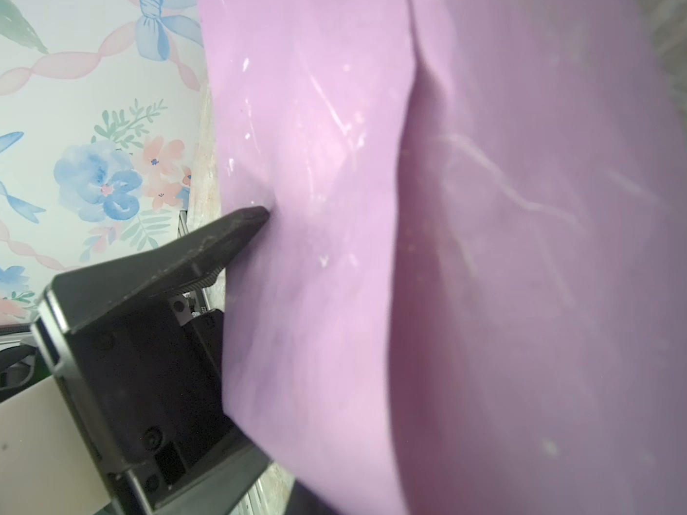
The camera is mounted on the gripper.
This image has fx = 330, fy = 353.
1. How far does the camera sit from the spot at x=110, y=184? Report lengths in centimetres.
60.0 centimetres
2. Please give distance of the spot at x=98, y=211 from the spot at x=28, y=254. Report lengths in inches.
5.5 inches
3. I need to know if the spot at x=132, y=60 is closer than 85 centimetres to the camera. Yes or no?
yes
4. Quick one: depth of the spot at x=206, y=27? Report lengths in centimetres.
14.7 centimetres
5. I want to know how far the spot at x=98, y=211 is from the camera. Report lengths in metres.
0.613 metres
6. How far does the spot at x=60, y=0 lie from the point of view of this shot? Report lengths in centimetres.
44.7 centimetres
